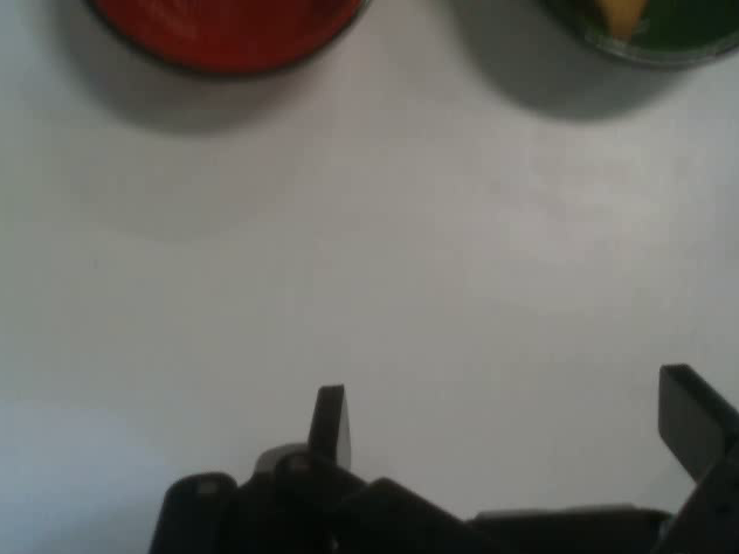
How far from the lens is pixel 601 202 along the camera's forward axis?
1.046ft

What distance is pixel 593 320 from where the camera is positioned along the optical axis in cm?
31.4

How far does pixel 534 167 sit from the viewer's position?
1.042 feet

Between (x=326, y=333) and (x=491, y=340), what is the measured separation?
7.2cm

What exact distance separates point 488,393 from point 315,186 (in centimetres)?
11.8

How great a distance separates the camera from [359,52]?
312mm

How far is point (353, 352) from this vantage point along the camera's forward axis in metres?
0.306

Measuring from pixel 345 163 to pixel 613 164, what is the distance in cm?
12.1

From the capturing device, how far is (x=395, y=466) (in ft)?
1.001

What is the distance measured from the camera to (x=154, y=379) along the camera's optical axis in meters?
0.301

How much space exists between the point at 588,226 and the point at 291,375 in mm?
147

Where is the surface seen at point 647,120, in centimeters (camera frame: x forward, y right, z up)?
(32.4, 12.6, 7.1)

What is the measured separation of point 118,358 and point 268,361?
0.205 feet

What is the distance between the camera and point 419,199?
312mm

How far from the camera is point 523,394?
31.0cm

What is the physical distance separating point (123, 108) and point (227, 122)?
0.044 metres

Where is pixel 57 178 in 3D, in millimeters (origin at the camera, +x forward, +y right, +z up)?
(302, -132, 42)

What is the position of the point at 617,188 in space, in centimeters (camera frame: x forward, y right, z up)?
(32.0, 11.2, 4.0)
